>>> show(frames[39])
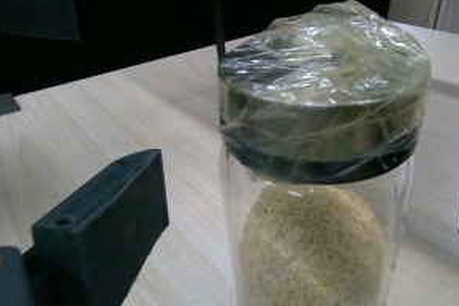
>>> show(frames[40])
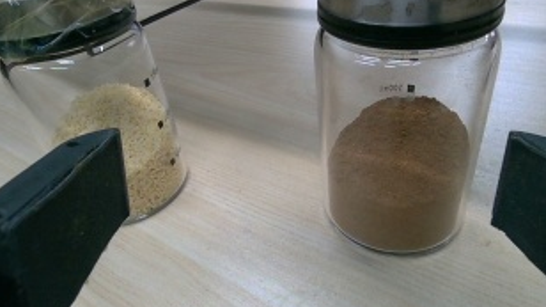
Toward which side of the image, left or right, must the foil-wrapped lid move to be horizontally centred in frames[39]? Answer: Left
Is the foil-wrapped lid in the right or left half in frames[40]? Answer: Left
